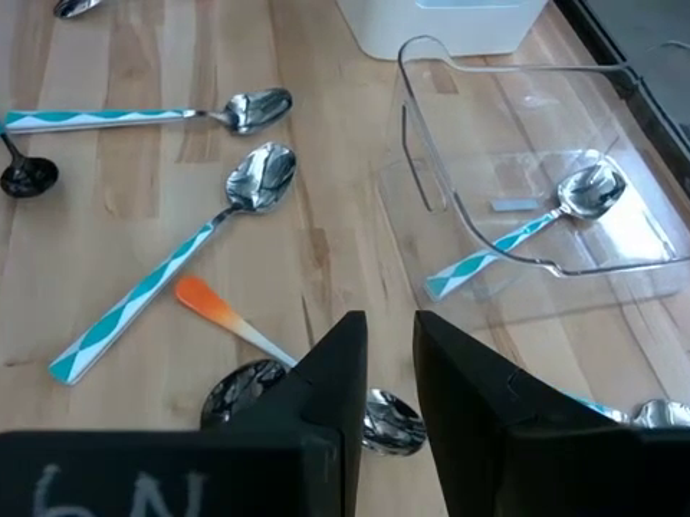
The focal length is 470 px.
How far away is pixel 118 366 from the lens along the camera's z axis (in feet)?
0.859

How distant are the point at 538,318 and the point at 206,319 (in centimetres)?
22.1

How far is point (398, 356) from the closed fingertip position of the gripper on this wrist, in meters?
0.188

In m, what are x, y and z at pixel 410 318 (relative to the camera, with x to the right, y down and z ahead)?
(0.043, 0.039, 0.307)

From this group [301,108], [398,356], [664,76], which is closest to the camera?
[398,356]

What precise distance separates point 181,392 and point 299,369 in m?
0.210

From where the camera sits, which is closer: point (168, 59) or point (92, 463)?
point (92, 463)

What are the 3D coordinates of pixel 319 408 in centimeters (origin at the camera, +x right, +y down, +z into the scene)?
(-0.3, 2.0, 6.3)

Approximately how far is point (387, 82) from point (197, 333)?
11.21 inches

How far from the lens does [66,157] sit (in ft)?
1.080

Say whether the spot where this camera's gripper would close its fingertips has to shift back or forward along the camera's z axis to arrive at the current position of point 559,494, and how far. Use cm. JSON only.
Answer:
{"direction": "back", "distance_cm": 6.0}

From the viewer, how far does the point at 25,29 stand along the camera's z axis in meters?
0.390

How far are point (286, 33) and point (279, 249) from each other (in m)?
0.243

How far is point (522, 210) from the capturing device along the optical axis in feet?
1.217

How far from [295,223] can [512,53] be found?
0.327 metres

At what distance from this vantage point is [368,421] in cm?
24.7

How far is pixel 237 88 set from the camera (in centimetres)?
39.3

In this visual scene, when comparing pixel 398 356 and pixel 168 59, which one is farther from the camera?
pixel 168 59

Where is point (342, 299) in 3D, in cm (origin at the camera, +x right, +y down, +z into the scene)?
(-0.1, 2.7, 30.6)

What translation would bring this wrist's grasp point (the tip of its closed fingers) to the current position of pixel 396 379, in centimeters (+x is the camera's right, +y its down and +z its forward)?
(1.8, 5.6, 17.4)

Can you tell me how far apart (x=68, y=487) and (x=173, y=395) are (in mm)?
243

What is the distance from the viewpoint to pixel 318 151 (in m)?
0.370

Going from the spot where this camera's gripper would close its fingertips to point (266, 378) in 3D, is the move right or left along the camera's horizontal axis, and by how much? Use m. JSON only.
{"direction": "left", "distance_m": 0.055}

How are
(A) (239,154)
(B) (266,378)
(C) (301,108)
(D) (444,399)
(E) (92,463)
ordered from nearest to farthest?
(E) (92,463), (D) (444,399), (B) (266,378), (A) (239,154), (C) (301,108)

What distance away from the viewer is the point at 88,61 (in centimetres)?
38.2

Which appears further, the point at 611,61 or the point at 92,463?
the point at 611,61

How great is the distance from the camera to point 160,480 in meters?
0.034
